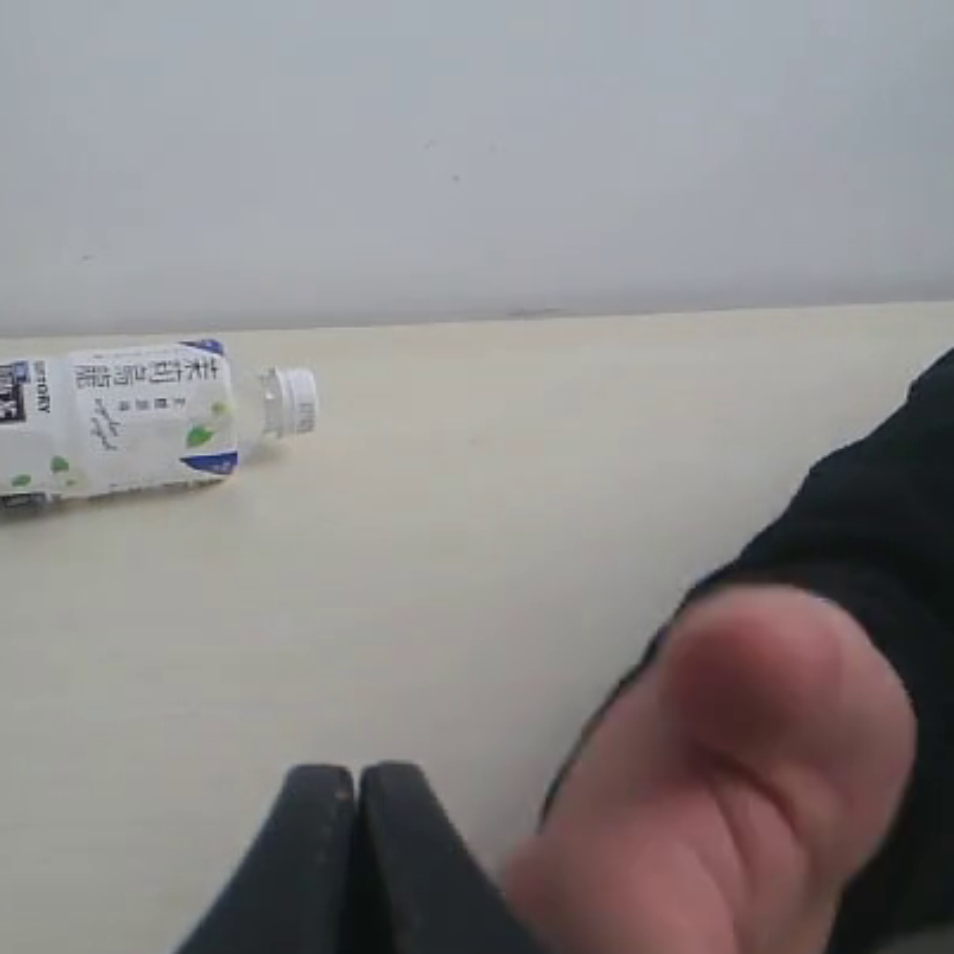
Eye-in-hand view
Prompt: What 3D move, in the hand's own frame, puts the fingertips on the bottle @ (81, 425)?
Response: 4.3 inches to the left, then 2.3 inches down, then 14.8 inches forward.

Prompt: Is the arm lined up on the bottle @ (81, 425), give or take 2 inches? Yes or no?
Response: No.

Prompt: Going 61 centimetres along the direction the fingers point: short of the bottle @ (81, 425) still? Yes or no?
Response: No.

